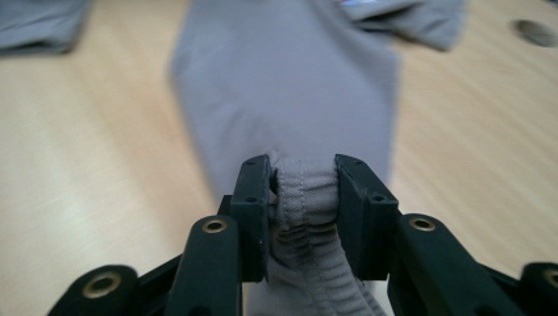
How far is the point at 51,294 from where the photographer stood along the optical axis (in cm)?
16.1

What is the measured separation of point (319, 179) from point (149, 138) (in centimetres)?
16.1

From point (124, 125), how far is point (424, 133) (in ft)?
0.799

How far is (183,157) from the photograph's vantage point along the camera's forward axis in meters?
0.211

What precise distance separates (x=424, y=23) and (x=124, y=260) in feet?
1.164

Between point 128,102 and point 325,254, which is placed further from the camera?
point 128,102

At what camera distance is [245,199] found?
0.248ft

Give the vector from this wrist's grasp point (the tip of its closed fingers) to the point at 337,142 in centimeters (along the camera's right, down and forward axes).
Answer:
(4.0, -2.1, 12.3)

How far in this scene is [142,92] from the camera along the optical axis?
23.5cm

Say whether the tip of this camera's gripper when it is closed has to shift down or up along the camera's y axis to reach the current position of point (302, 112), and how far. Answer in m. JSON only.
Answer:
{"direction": "up", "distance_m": 0.048}

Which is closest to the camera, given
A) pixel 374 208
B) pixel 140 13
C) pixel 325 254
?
pixel 374 208

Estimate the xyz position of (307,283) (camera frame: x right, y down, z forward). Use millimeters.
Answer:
(11, 48, 109)

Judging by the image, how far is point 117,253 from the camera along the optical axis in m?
0.174

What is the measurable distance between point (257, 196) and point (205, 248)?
0.021m

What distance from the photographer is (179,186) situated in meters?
0.199

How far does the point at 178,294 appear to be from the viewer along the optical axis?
0.049m

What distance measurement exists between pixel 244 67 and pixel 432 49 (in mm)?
198

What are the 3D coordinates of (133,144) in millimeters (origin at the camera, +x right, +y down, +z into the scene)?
(-107, -11, 211)

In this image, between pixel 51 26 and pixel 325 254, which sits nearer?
pixel 325 254

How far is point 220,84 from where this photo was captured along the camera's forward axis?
0.248m

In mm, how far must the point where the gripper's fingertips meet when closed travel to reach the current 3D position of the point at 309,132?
130

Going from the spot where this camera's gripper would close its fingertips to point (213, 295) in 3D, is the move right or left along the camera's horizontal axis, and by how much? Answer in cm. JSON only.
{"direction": "left", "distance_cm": 2.0}

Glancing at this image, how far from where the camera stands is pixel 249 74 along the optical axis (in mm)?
259

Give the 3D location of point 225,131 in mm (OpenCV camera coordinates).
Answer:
(-41, -22, 225)

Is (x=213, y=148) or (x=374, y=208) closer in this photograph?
(x=374, y=208)

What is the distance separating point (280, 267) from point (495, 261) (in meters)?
0.169

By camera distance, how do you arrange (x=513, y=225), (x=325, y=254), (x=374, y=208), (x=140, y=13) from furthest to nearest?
(x=140, y=13), (x=513, y=225), (x=325, y=254), (x=374, y=208)
